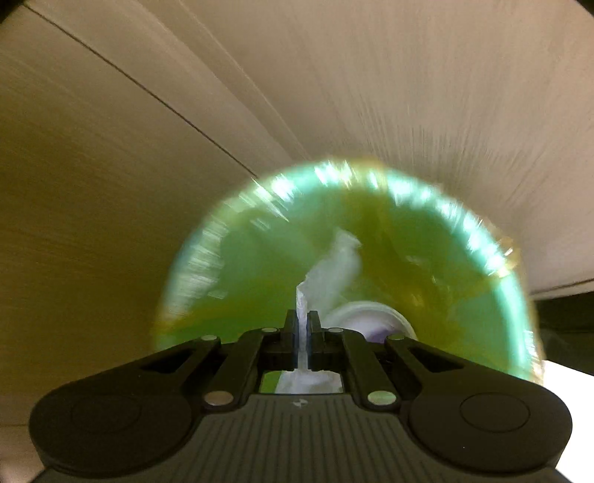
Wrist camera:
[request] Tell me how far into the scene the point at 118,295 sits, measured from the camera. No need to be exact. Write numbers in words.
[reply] twenty-one centimetres
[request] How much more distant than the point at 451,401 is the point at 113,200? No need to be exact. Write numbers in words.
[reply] twelve centimetres
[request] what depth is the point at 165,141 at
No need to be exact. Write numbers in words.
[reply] eighteen centimetres
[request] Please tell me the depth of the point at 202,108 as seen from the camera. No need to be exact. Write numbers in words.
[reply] eighteen centimetres
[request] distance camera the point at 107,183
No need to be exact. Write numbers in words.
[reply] sixteen centimetres
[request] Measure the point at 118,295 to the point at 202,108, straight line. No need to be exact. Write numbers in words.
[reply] seventeen centimetres
